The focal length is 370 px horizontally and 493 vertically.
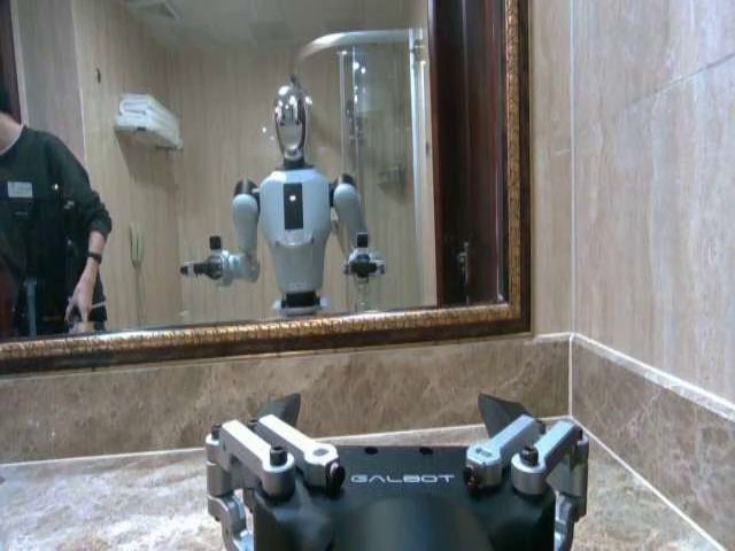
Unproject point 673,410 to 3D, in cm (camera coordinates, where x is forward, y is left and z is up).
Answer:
(46.3, -38.3, -11.8)

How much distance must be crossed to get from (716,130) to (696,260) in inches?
4.30

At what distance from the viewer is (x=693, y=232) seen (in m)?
0.44

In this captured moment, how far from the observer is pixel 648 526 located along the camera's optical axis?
0.45 metres

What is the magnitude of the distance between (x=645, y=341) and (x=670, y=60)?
276mm

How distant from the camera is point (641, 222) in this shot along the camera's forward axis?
0.51 metres

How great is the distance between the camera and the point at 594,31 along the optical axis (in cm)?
59.2

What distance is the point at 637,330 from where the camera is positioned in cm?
52.9

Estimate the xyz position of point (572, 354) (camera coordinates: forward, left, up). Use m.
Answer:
(0.690, -0.380, -0.097)

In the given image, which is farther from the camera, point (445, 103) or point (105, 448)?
point (445, 103)

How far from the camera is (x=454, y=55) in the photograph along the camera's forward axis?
173.0 cm

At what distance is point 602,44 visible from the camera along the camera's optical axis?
576 mm

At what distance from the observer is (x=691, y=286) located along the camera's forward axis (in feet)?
1.45

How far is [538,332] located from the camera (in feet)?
2.30

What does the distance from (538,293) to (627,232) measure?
6.95 inches

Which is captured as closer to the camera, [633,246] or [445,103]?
[633,246]

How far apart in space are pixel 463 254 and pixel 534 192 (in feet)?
3.68

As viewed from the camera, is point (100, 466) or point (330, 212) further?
point (330, 212)

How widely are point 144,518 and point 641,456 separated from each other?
0.71 meters

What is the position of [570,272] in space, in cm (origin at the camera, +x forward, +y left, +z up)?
(67.7, -36.9, 1.7)

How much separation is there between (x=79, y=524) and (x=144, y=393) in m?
0.20
